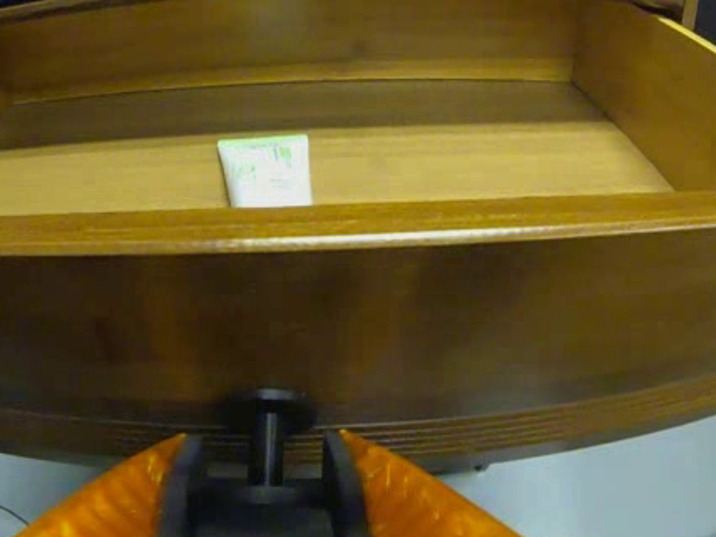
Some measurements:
How far is it from the point at (255, 106) over to the point at (514, 395)? (in cm)
30.1

How far is it from the wooden drawer at (290, 300) over to the dark knob at (268, 435)? (in cm)
4.5

How far is it from the point at (695, 390) over to the point at (517, 111)? (in cm)
27.0

